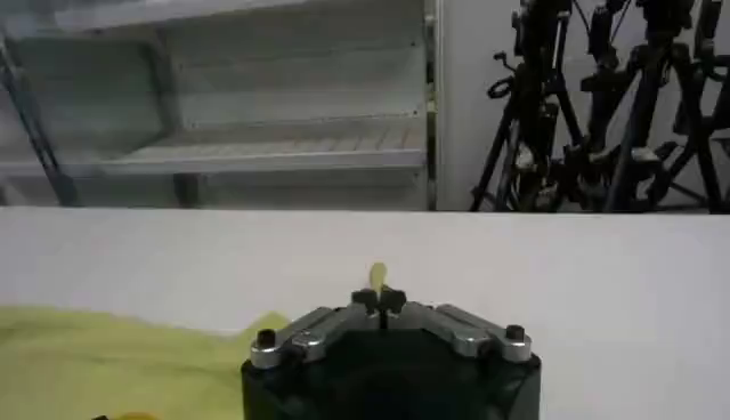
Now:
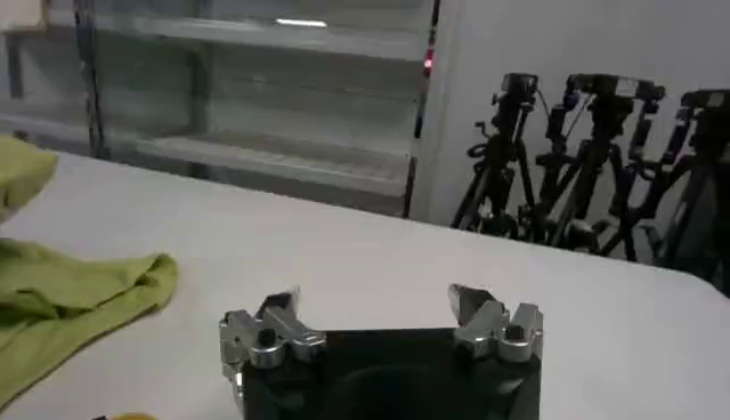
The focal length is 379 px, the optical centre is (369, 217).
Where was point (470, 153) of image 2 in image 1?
[490, 94]
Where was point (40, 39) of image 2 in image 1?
out of view
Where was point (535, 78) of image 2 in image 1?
out of view
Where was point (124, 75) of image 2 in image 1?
[66, 89]
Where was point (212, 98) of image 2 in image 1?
[180, 93]
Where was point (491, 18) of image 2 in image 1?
out of view
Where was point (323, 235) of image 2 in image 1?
[341, 271]
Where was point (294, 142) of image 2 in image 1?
[283, 124]
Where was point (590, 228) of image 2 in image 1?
[653, 155]
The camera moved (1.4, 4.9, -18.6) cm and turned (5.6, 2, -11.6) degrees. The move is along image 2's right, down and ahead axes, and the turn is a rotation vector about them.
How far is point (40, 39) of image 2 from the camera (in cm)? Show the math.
In image 1: out of view, so can't triangulate
Depth by eye: about 159.3 cm
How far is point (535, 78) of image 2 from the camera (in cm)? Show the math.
In image 1: out of view, so can't triangulate
Depth by eye: about 94.6 cm
